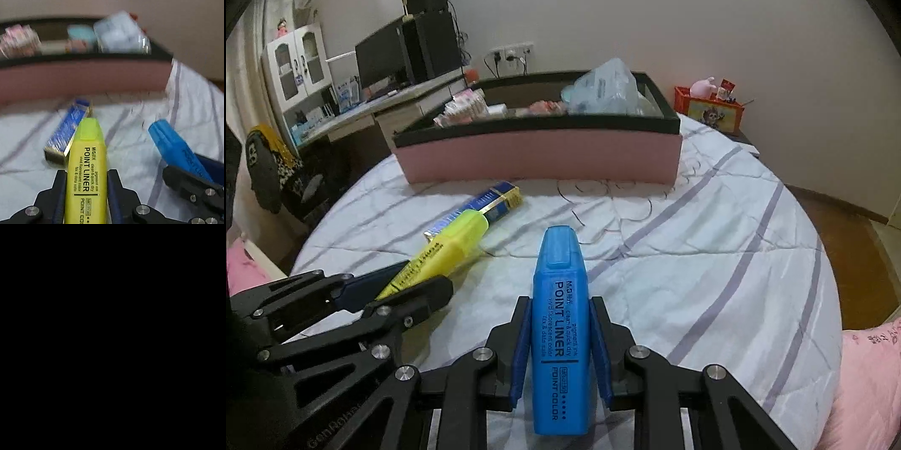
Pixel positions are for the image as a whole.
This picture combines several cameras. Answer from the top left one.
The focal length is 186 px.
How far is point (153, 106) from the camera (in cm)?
22.5
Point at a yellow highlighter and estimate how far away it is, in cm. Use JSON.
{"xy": [86, 185], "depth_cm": 10.8}
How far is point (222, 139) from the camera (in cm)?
18.6
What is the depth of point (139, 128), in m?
0.19
